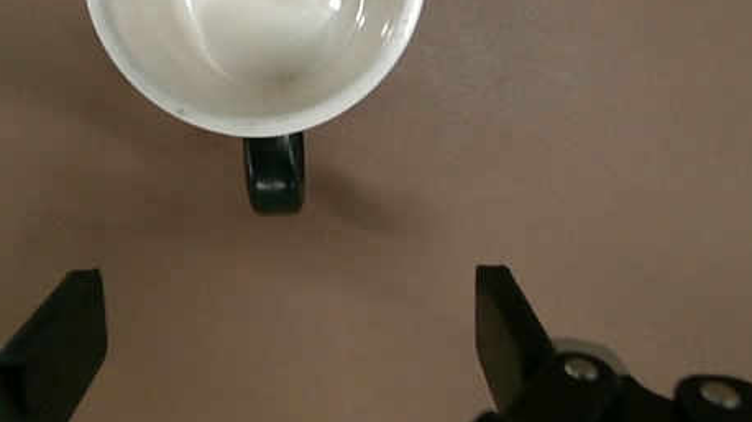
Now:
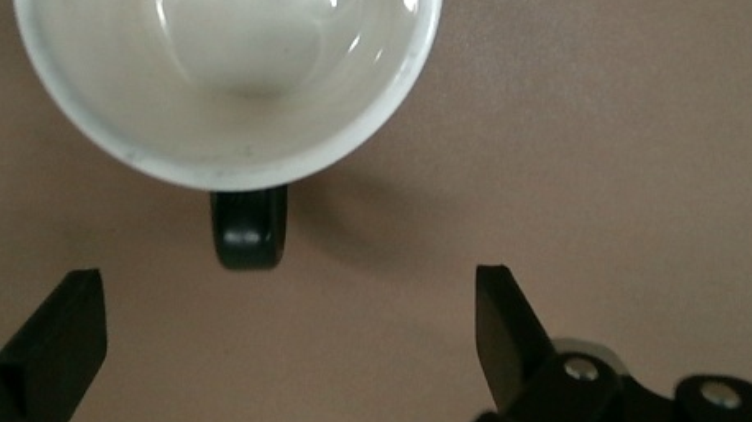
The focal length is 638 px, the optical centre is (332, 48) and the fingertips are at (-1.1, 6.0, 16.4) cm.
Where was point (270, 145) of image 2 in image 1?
[289, 105]
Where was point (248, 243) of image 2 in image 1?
[276, 189]
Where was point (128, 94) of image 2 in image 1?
[171, 70]
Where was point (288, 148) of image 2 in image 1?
[304, 105]
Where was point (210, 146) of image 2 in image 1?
[241, 107]
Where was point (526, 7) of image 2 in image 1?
out of view
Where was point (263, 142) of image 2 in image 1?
[283, 103]
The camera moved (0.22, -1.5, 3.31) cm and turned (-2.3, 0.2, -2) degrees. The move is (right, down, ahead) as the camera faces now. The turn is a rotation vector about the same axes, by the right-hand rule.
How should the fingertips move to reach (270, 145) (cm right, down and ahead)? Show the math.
In image 1: (289, 105)
Lens distortion: small
Without the rotation = (289, 105) rotated by (2.3, -0.2, 2) degrees = (285, 78)
Parallax in y = 78 − 145 = -67 px
Pixels from centre = 78 − 48 = 30 px
Depth = (focal length × move down − pixels from centre × move ahead) / parallax = (638 × (-1.5) − 30 × 3.31) / (-67) = (-957 − 99.3) / (-67) = -1056.3 / (-67) = 15.8 cm
Right of the camera = (x − centre x) × depth / focal length = (270 − 332) × 15.8 / 638 = -1.5 cm
Down from the camera = (y − centre y) × depth / focal length = (145 − 48) × 15.8 / 638 = 2.4 cm
Offset = (right, down, depth) − fingertips = (-1.5, 2.4, 15.8) − (-1.1, 6.0, 16.4) = (-0.4, -3.6, -0.6) cm
Between the fingers? no
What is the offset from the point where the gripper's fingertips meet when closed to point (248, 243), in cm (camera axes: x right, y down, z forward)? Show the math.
In image 1: (276, 189)
Lens distortion: small
Without the rotation = (276, 189) rotated by (2.3, -0.2, 2) degrees = (270, 160)
Parallax in y = 160 − 243 = -83 px
Pixels from centre = 160 − 48 = 112 px
Depth = (focal length × move down − pixels from centre × move ahead) / parallax = (638 × (-1.5) − 112 × 3.31) / (-83) = (-957 − 370.72) / (-83) = -1327.72 / (-83) = 16.0 cm
Right of the camera = (x − centre x) × depth / focal length = (248 − 332) × 16.0 / 638 = -2.1 cm
Down from the camera = (y − centre y) × depth / focal length = (243 − 48) × 16.0 / 638 = 4.9 cm
Offset = (right, down, depth) − fingertips = (-2.1, 4.9, 16.0) − (-1.1, 6.0, 16.4) = (-1.0, -1.1, -0.4) cm
Between the fingers? maybe
